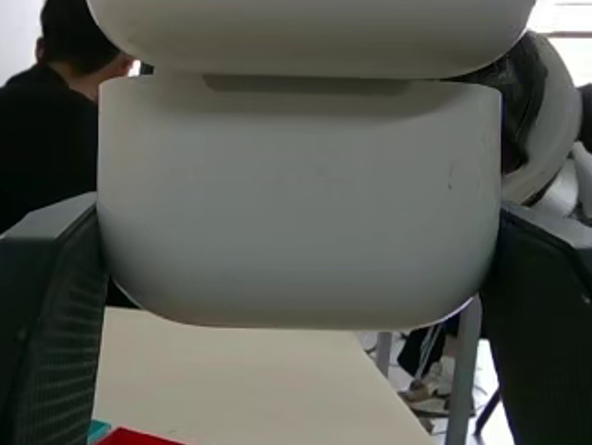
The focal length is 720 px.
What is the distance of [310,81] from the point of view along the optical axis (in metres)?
0.085

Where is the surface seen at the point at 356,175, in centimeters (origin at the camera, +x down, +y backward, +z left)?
(-0.6, -8.5, -0.7)

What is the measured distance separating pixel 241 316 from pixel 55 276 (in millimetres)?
25

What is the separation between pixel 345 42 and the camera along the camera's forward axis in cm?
7.5

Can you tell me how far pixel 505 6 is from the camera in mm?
76

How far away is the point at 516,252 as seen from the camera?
0.292 ft

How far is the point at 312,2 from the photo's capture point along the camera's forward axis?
0.072 metres

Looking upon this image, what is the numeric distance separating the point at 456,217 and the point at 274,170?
0.022m

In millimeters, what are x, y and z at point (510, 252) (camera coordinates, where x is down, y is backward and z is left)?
(4, -91, -26)

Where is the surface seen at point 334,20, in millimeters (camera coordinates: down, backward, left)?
(-21, -73, -4)

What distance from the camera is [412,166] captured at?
3.38 inches

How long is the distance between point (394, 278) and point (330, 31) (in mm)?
30

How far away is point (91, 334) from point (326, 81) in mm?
42

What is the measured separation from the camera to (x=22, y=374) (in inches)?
2.46

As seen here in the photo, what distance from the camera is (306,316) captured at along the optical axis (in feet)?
0.290

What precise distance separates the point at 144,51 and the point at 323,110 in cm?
2.2

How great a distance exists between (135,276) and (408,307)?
0.033 metres

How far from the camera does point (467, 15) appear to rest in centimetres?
7.5
